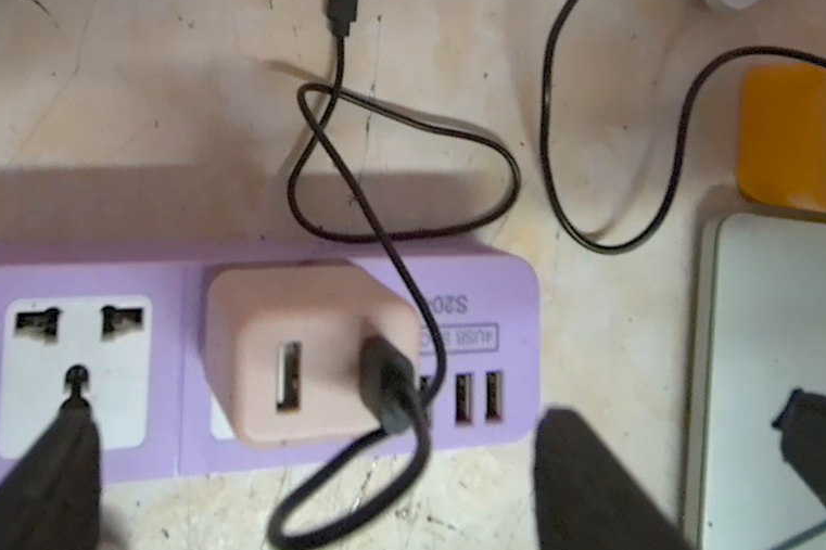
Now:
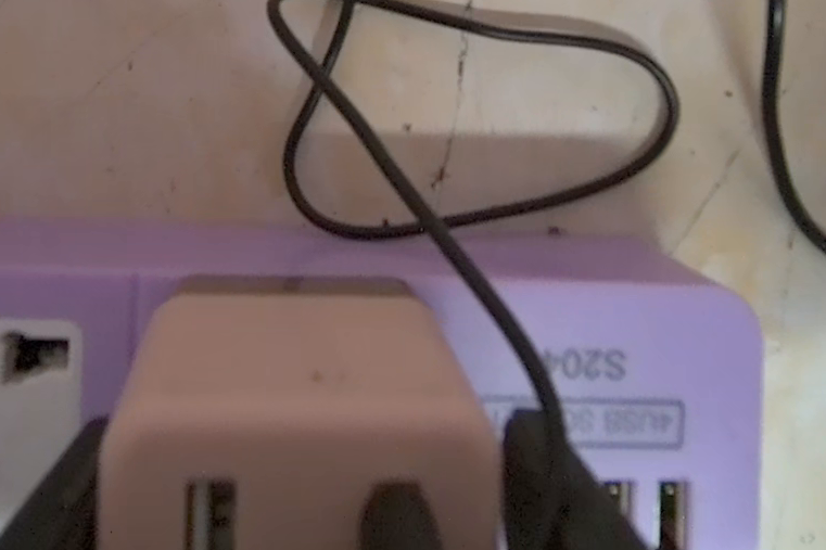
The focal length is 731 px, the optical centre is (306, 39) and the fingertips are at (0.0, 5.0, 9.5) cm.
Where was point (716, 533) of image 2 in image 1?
[516, 403]
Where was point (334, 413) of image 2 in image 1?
[344, 308]
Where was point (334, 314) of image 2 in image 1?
[326, 272]
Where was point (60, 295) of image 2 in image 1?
[138, 280]
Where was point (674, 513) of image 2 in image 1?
[494, 393]
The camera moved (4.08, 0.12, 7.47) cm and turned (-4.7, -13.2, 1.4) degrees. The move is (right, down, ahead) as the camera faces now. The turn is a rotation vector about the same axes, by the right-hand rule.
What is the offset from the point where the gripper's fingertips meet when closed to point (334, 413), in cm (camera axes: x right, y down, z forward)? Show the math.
Same point in image 1: (344, 308)
Lens distortion: small
With the camera's turn undone = (344, 308) rotated by (4.7, 13.2, -1.4) degrees = (521, 248)
Disparity in x = 521 - 334 = 187 px
Pixels from centre = 521 - 306 = 215 px
Depth = (focal length · move right - pixels from centre · move ahead) / disparity = (731 · 4.08 - 215 · 7.47) / 187 = (2982.48 - 1606.05) / 187 = 1376.43 / 187 = 7.4 cm
Right of the camera ≈ 0.3 cm
Down from the camera ≈ 3.5 cm
From the fingertips = (right, down, depth) - fingertips = (0.3, 3.5, 7.4) - (0.0, 5.0, 9.5) = (0.3, -1.5, -2.1) cm
Between the fingers? no
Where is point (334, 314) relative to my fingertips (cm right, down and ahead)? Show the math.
Same point in image 1: (326, 272)
Lens distortion: small
With the camera's turn undone = (326, 272) rotated by (4.7, 13.2, -1.4) degrees = (501, 211)
Disparity in x = 501 - 334 = 167 px
Pixels from centre = 501 - 306 = 195 px
Depth = (focal length · move right - pixels from centre · move ahead) / disparity = (731 · 4.08 - 195 · 7.47) / 167 = (2982.48 - 1456.65) / 167 = 1525.83 / 167 = 9.1 cm
Right of the camera ≈ 0.4 cm
Down from the camera ≈ 3.2 cm
From the fingertips = (right, down, depth) - fingertips = (0.4, 3.2, 9.1) - (0.0, 5.0, 9.5) = (0.4, -1.8, -0.4) cm
Between the fingers? no
